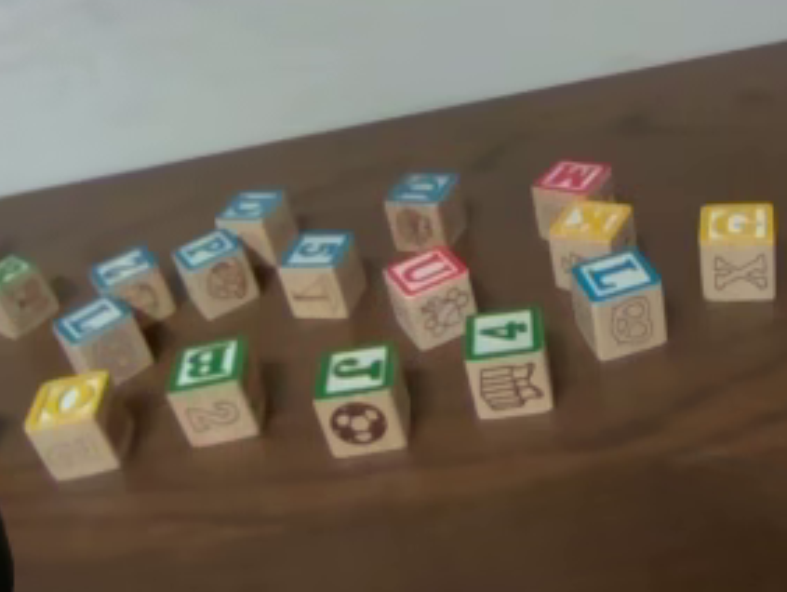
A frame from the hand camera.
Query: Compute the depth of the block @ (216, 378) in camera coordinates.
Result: Roughly 14.2in
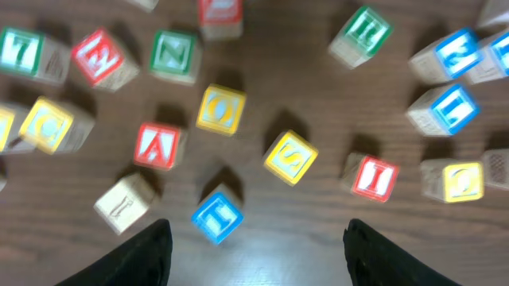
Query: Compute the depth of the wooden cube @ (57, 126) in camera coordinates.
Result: Roughly 7.4in
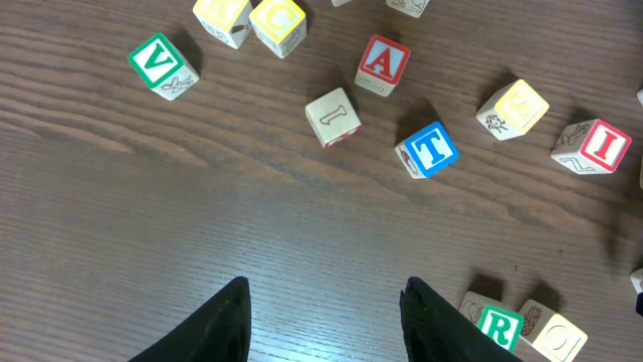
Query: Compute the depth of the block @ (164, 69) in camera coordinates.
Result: Roughly 8.8in
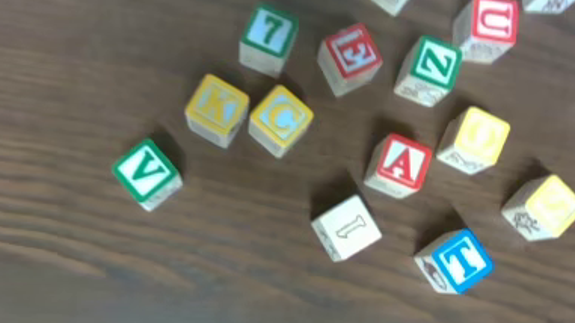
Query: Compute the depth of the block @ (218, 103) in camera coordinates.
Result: Roughly 11.9in
